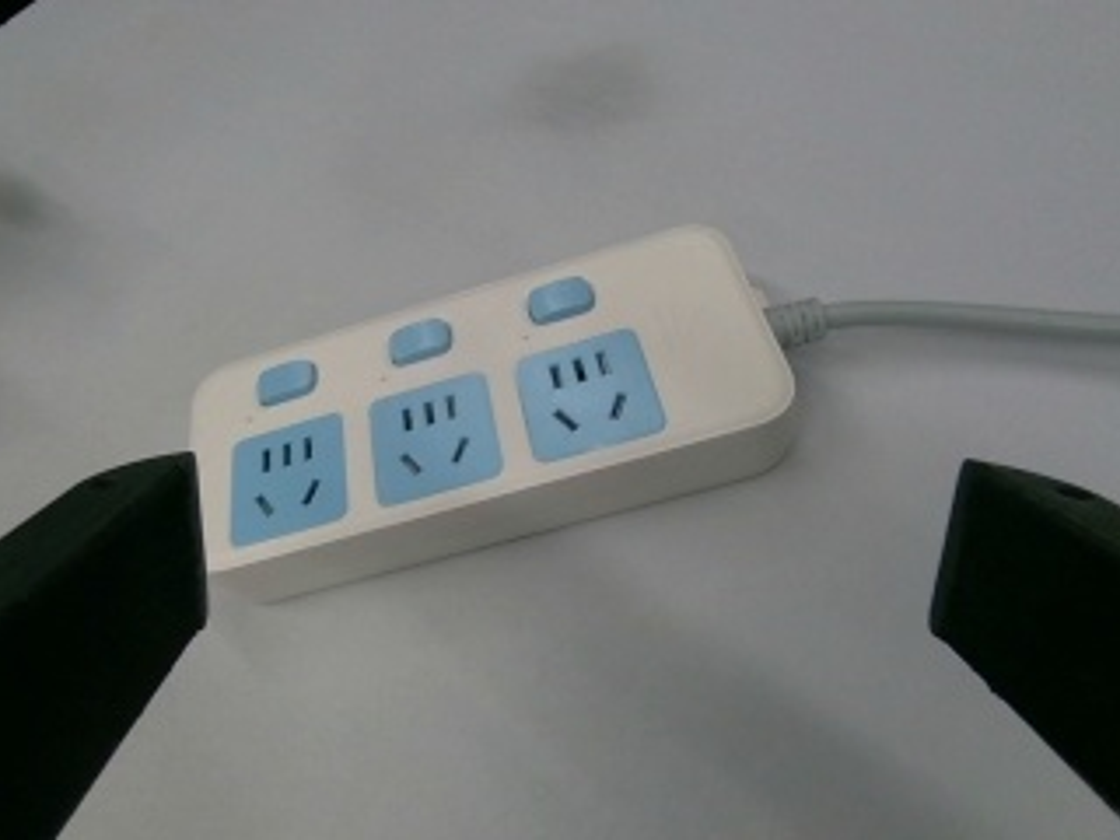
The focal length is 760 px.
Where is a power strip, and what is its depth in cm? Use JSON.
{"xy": [568, 393], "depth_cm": 20.0}
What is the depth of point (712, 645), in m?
0.19
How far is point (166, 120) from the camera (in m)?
0.38
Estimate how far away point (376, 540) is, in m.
0.20
